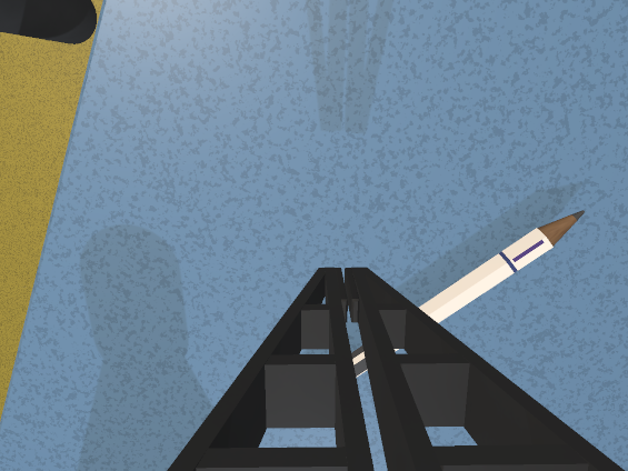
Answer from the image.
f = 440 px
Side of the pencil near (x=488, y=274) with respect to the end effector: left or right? Right.
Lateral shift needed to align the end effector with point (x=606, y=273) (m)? Right 0.09 metres.
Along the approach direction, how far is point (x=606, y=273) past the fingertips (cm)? Around 2 centimetres.
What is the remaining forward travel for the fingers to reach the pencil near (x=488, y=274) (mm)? Around 15 millimetres.
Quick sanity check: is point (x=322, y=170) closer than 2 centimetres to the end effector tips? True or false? False.
